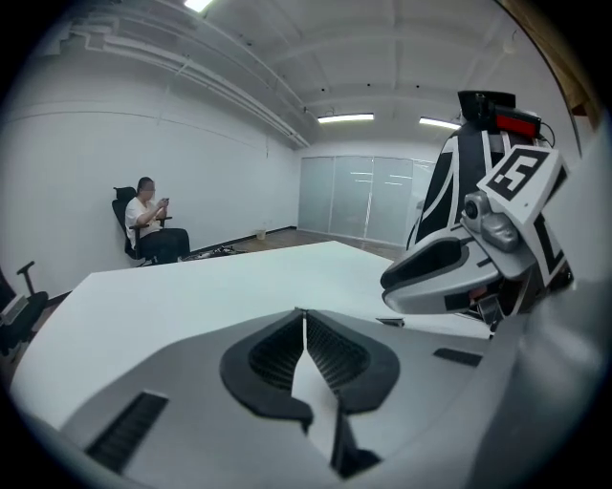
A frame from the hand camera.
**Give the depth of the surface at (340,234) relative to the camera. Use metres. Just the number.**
4.33

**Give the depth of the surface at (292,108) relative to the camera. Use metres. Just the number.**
2.74

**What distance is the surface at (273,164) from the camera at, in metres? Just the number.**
3.46

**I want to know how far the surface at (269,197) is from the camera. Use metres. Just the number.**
3.63

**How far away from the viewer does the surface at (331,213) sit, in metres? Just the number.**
4.30

